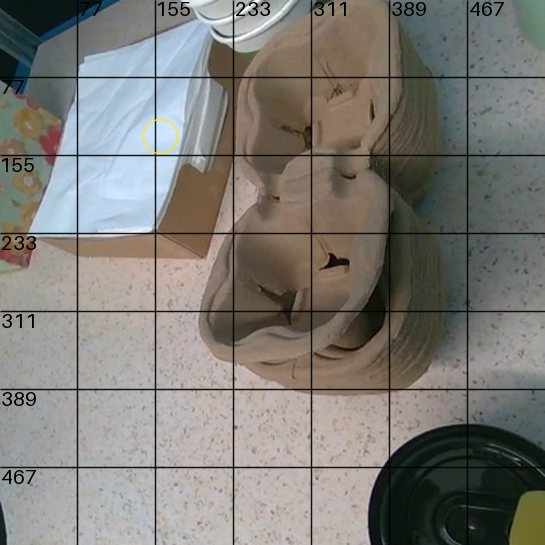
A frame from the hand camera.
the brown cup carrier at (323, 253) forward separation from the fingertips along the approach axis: 21.0 cm
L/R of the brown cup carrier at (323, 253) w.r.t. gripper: right
